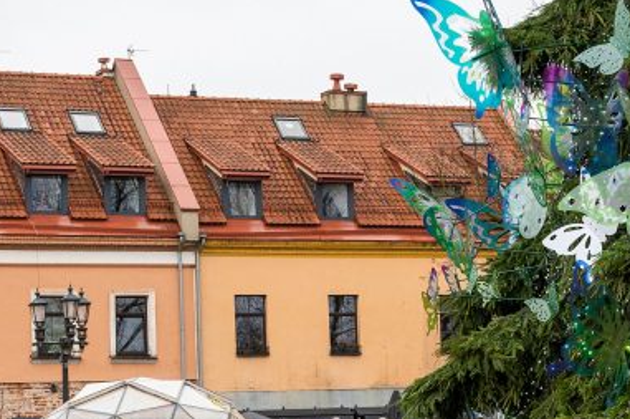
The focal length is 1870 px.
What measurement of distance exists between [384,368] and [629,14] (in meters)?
28.6

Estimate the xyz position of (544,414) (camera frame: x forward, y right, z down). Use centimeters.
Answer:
(1173, 145, 129)

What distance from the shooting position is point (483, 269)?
1317 centimetres

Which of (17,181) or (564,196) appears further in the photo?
(17,181)

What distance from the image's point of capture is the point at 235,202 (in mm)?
39430

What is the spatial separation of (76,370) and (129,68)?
281 inches

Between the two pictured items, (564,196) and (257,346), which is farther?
(257,346)

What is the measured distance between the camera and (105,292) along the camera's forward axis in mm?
37450

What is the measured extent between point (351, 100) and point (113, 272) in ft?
27.2

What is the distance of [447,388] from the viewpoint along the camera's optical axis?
1215cm

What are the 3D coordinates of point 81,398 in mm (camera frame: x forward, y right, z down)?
(27057, -3323, 2697)

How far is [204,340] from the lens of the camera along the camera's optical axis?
38.4 meters

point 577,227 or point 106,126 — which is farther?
point 106,126

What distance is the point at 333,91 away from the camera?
43117mm

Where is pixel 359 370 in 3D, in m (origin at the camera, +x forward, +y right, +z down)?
(39.73, 0.95, 3.40)

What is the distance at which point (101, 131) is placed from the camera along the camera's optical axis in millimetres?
39572

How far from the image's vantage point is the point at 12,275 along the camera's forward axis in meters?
36.9

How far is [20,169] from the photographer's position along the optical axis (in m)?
37.5

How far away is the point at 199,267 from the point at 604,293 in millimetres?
27367

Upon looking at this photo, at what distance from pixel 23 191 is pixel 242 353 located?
18.1 ft

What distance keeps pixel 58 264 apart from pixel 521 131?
2544cm
